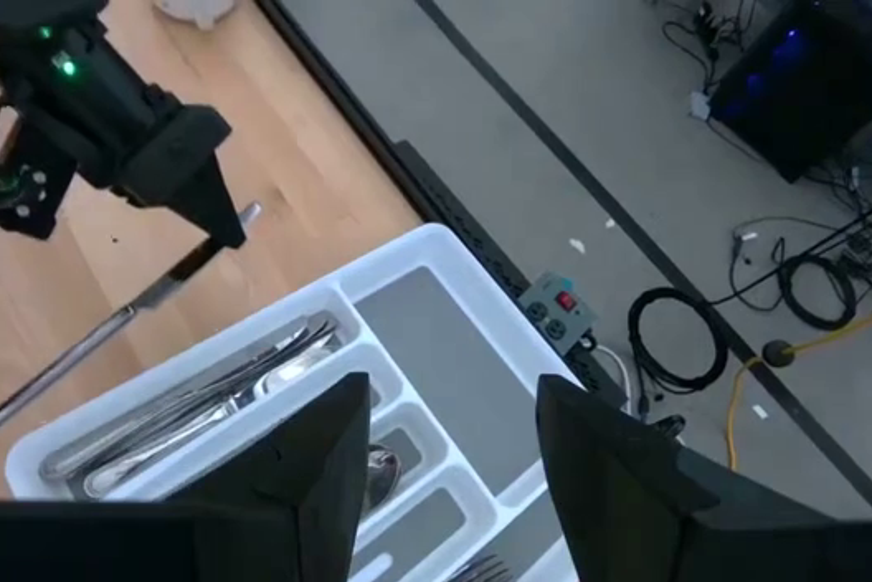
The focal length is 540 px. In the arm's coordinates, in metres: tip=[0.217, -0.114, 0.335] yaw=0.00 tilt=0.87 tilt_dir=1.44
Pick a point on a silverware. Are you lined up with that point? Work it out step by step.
Silverware: pixel (382, 460)
Where the gripper would land, going straight down: (348, 538)
Offset right in the picture: about 0.021 m
Offset up in the picture: about 0.053 m
Picture right, in the arm's axes = (cos(yaw), sin(yaw)) = (cos(0.00), sin(0.00)) = (1.000, 0.000)
Picture up, in the arm's axes = (-sin(yaw), cos(yaw)) = (0.000, 1.000)
Move = offset right * picture right + offset up * picture up = 0.021 * (1.000, 0.000) + 0.053 * (0.000, 1.000) = (0.021, 0.053) m
New position = tip + move = (0.217, -0.114) + (0.021, 0.053) = (0.238, -0.061) m
Distance to move = sqrt(0.021^2 + 0.053^2) = 0.057 m
Lined up (within 0.02 m)? 0.057 >= 0.02, so no
